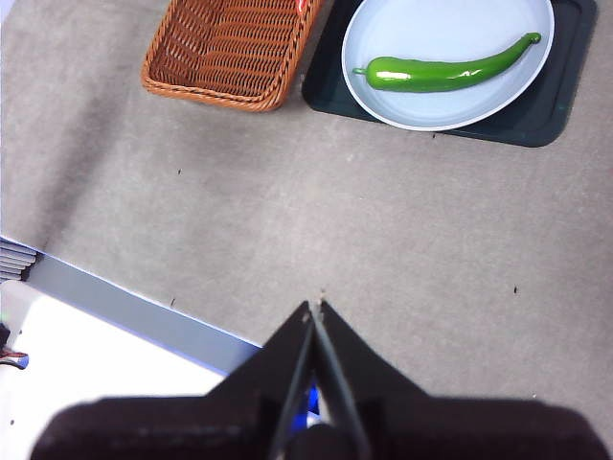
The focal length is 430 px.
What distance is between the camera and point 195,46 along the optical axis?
1.779 ft

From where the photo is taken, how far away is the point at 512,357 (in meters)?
0.358

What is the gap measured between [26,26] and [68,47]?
0.133m

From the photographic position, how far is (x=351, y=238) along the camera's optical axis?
43.2cm

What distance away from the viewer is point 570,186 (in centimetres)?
37.8

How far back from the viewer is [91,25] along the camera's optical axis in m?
0.662

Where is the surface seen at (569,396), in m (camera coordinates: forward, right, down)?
(0.338, 0.199, 0.131)

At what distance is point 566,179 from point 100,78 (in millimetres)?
606

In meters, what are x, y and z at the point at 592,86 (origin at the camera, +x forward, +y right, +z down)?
(0.394, 0.253, -0.129)

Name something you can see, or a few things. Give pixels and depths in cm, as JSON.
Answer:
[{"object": "plate", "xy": [402, 33], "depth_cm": 46.1}, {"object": "basket", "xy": [231, 49], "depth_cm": 53.7}, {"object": "pepper", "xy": [445, 73], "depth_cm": 40.9}, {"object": "tray", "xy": [565, 78], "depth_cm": 39.9}]

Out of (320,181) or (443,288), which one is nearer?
(443,288)

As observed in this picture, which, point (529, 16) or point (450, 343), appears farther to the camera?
point (529, 16)

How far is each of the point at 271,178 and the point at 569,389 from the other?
0.338 meters

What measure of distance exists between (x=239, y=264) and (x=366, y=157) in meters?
0.177

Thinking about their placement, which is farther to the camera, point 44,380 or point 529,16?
point 44,380

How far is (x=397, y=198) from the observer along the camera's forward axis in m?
0.427

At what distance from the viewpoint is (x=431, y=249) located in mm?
404

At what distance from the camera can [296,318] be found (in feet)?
0.376
